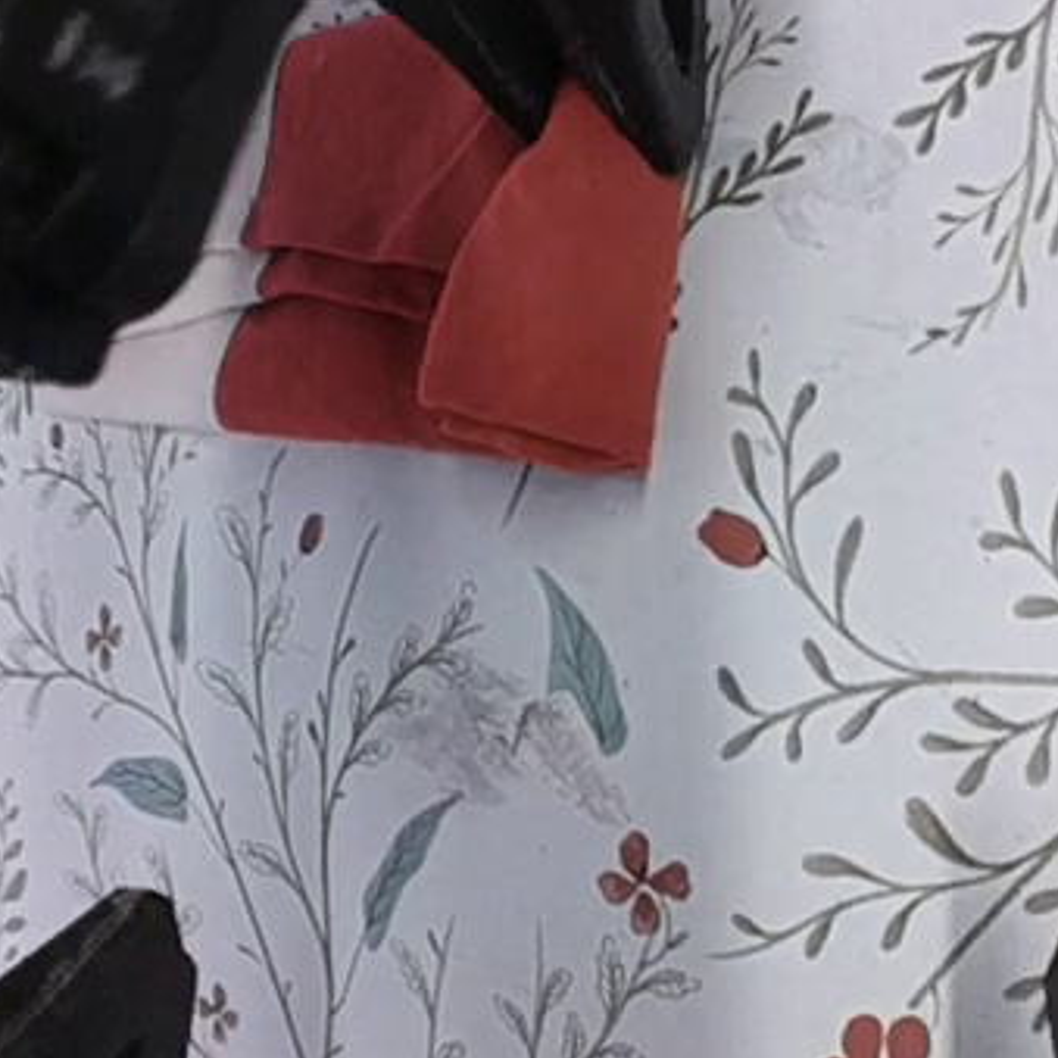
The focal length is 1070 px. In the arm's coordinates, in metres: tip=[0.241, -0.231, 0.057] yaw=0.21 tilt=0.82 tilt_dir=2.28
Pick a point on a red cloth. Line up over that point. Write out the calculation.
Red cloth: pixel (463, 285)
Going straight down, the gripper lands at: (798, 874)
Gap right in the picture ≈ -0.038 m
Gap up in the picture ≈ 0.084 m
Picture right, in the arm's axes = (cos(yaw), sin(yaw)) = (cos(0.21), sin(0.21)) = (0.978, 0.208)
Picture up, in the arm's axes = (-sin(yaw), cos(yaw)) = (-0.208, 0.978)
Move = gap right * picture right + gap up * picture up = -0.038 * (0.978, 0.208) + 0.084 * (-0.208, 0.978) = (-0.055, 0.074) m
New position = tip + move = (0.241, -0.231) + (-0.055, 0.074) = (0.186, -0.157) m
Length of the move = sqrt((-0.055)^2 + 0.074^2) = 0.092 m
Already lined up (within 0.02 m)? 0.092 >= 0.02, so no
